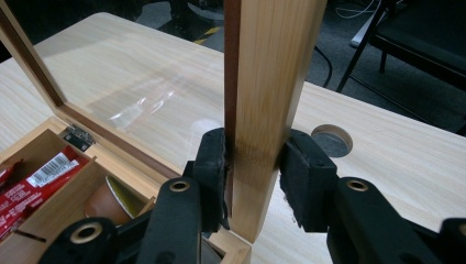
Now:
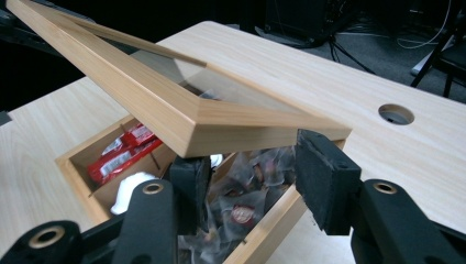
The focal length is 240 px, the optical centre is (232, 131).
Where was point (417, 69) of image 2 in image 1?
[356, 41]
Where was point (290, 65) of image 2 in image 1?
[203, 74]
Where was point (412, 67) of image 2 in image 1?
[351, 38]
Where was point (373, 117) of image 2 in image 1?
hidden
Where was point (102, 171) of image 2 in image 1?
out of view
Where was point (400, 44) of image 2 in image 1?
[339, 14]
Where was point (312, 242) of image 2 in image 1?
out of view
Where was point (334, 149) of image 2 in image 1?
on the gripper
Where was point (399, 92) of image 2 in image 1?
[334, 106]
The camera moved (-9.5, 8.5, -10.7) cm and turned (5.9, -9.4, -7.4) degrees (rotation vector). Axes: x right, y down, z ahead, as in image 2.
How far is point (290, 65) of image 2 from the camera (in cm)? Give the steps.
Match in image 1: (203, 74)
Lens distortion: small
Without the rotation = (203, 74) rotated by (-5.9, 9.4, 7.4) degrees = (248, 99)
Parallax in x = 248 − 290 = -42 px
Pixels from centre = 248 − 232 = 16 px
Depth = (focal length × move right − pixels from centre × move ahead) / parallax = (240 × (-9.5) − 16 × (-10.7)) / (-42) = (-2280 − (-171.2)) / (-42) = -2108.8 / (-42) = 50.2 cm
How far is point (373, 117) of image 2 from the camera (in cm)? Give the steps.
Match in image 1: hidden, so can't triangulate
Estimated depth ≈ 37.3 cm
